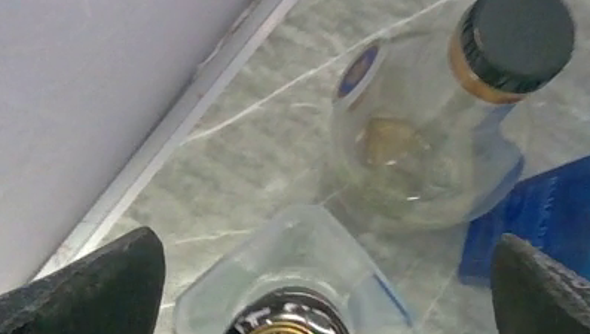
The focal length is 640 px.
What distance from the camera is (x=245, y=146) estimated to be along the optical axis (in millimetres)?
413

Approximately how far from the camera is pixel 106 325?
0.386 ft

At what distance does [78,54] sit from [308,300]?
206mm

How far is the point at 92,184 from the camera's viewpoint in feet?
1.334

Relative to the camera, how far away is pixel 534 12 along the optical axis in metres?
0.158

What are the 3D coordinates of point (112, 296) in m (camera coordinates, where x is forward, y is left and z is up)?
(0.121, 0.033, -0.024)

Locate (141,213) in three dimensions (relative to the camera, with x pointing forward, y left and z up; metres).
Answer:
(0.409, 0.094, -0.029)

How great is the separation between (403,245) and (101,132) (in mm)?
191

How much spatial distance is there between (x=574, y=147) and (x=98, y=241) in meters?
0.310

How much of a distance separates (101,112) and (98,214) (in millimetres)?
88

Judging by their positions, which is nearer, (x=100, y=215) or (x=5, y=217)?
(x=5, y=217)

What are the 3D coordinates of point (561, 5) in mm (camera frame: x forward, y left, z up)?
(159, -68, 42)

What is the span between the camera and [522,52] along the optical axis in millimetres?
157

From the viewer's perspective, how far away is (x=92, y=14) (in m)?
0.283

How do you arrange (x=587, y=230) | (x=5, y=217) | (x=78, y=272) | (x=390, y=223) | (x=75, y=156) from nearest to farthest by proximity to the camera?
(x=78, y=272) < (x=587, y=230) < (x=5, y=217) < (x=75, y=156) < (x=390, y=223)

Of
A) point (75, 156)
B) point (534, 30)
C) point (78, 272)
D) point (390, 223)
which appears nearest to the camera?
point (78, 272)

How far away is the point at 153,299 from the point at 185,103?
0.945 feet

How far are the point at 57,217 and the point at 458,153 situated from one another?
10.08 inches

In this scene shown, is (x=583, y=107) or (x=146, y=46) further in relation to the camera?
(x=583, y=107)

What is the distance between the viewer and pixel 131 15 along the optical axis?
31.2 centimetres

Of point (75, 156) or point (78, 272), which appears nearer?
point (78, 272)

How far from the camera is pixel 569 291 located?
0.334 ft

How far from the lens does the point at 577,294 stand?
10.0 cm
